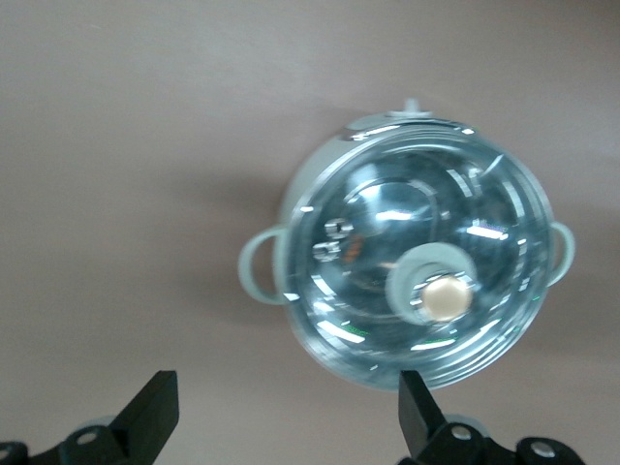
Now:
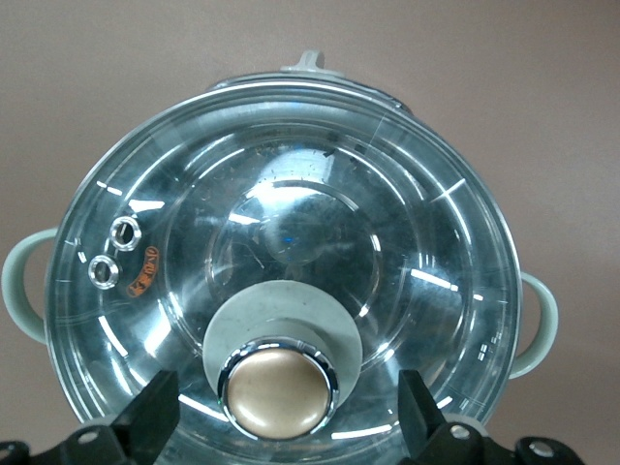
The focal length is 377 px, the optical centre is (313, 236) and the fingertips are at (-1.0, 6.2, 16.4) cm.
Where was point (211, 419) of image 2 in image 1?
[388, 338]
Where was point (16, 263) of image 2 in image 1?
[251, 255]
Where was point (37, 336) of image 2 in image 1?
[273, 301]
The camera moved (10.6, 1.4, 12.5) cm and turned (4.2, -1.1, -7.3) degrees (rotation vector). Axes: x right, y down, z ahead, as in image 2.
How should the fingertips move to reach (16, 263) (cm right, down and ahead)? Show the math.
Match in image 1: (251, 255)
Lens distortion: small
With the camera's turn undone = (251, 255) rotated by (-4.2, 1.1, 7.3) degrees = (254, 275)
Parallax in x = 254 − 16 = 238 px
Pixels from centre = 254 − 313 = -59 px
Depth = (focal length × move right − pixels from centre × move ahead) / parallax = (377 × 10.6 − (-59) × 12.5) / 238 = (3996.2 − (-737.5)) / 238 = 4733.7 / 238 = 19.9 cm
Right of the camera = (x − centre x) × depth / focal length = (16 − 313) × 19.9 / 377 = -15.7 cm
Down from the camera = (y − centre y) × depth / focal length = (263 − 236) × 19.9 / 377 = 1.4 cm
Offset = (right, down, depth) − fingertips = (-15.7, 1.4, 19.9) − (-1.0, 6.2, 16.4) = (-14.7, -4.8, 3.5) cm
If I closed now, would that point be between the fingertips? no
